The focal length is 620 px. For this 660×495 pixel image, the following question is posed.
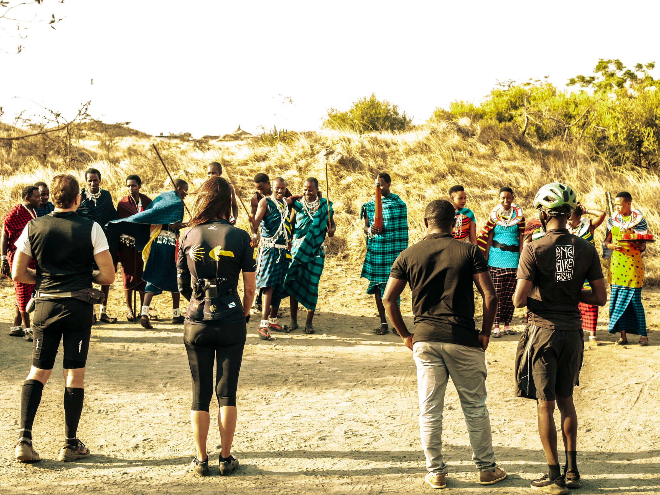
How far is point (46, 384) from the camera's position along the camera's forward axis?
229 inches

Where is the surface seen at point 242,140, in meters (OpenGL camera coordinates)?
(-3.32, 4.07, -23.75)

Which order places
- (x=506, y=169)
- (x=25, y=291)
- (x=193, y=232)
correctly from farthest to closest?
(x=506, y=169) > (x=25, y=291) > (x=193, y=232)

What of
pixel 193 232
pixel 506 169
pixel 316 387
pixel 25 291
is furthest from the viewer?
pixel 506 169

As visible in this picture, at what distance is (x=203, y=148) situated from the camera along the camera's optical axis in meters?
22.1

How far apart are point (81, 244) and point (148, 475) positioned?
4.95ft

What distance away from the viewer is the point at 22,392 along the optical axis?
13.9 ft

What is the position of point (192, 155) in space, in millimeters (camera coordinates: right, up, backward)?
(-4576, 3043, -20710)

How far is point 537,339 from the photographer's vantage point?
3.64m

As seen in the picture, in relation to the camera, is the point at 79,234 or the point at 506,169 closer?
the point at 79,234

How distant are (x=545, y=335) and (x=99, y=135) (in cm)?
2571

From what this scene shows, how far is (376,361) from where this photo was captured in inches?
265

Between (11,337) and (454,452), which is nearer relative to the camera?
(454,452)

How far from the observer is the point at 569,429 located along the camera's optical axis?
11.7 feet

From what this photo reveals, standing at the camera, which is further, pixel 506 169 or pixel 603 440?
pixel 506 169

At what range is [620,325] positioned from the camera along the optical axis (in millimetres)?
7331

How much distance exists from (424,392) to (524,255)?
1.00 m

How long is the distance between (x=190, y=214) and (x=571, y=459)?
3.06m

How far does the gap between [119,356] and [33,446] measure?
2.49 meters

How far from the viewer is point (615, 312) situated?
291 inches

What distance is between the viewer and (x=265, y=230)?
8034mm

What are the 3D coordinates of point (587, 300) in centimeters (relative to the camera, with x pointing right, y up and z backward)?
(156, -32, -377)

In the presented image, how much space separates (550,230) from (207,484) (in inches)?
100
